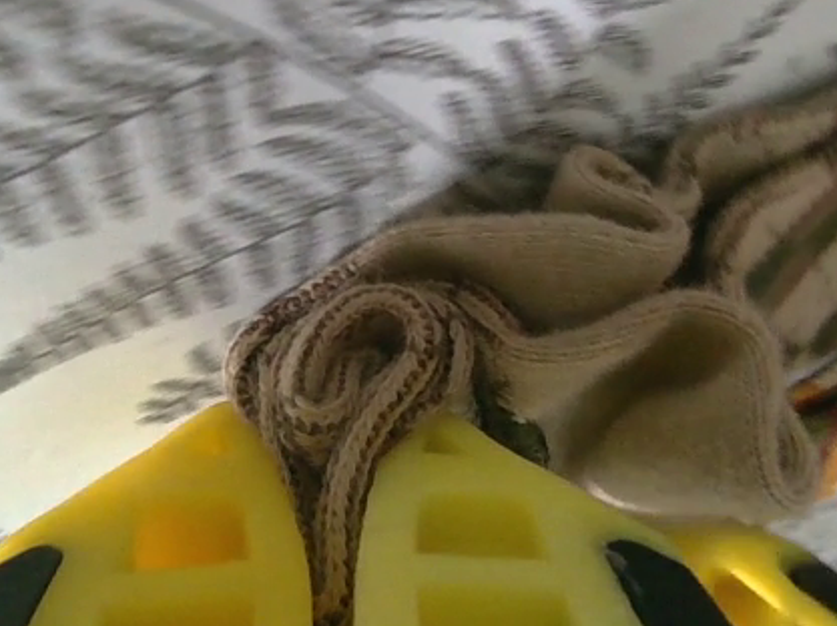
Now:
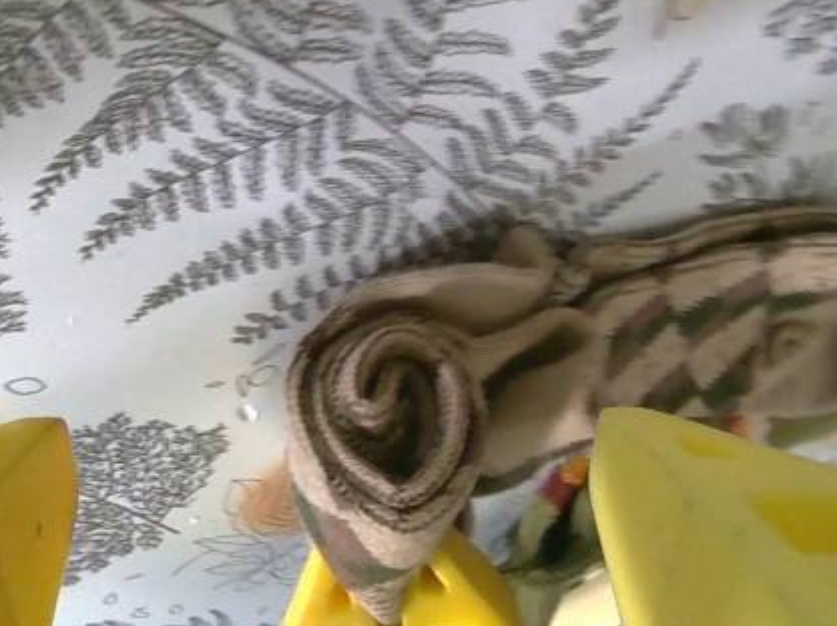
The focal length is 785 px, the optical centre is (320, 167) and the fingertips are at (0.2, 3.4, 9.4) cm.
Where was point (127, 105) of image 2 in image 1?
out of view
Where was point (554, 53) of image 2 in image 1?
out of view
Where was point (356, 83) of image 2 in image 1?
[270, 6]
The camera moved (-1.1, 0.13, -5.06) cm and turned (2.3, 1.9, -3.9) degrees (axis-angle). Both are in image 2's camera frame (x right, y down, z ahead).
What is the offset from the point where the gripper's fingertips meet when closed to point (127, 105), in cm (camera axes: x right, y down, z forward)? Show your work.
Match in image 1: out of view, so can't triangulate
Depth ≈ 10.5 cm
Right of the camera = (x − centre x) × depth / focal length = (127 − 320) × 10.5 / 785 = -2.6 cm
Down from the camera = (y − centre y) × depth / focal length = (105 − 167) × 10.5 / 785 = -0.8 cm
Offset = (right, down, depth) − fingertips = (-2.6, -0.8, 10.5) − (0.2, 3.4, 9.4) = (-2.8, -4.2, 1.1) cm
Between the fingers? no
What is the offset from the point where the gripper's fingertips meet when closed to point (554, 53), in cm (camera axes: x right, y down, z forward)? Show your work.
Match in image 1: out of view, so can't triangulate
Depth ≈ 13.0 cm
Right of the camera = (x − centre x) × depth / focal length = (554 − 320) × 13.0 / 785 = 3.9 cm
Down from the camera = (y − centre y) × depth / focal length = (53 − 167) × 13.0 / 785 = -1.9 cm
Offset = (right, down, depth) − fingertips = (3.9, -1.9, 13.0) − (0.2, 3.4, 9.4) = (3.7, -5.3, 3.6) cm
Between the fingers? no
